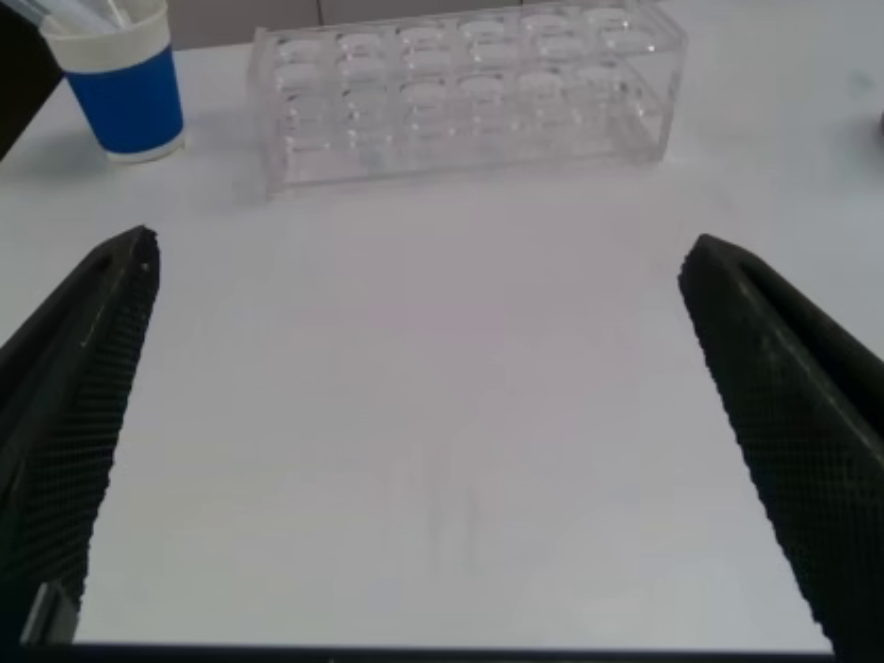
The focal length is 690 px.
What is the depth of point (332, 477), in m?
0.265
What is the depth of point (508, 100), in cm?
39.5
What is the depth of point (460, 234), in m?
0.370
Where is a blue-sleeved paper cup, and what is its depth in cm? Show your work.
Position in the image: (115, 64)
Opposite edges: (110, 34), (153, 158)
Apparent span = sqrt((153 - 110)^2 + (158 - 34)^2) = 131 px
Physical span: about 8.6 cm
Distance = focal length * physical span / apparent span = 690 * 8.6 / 131 = 45.3 cm
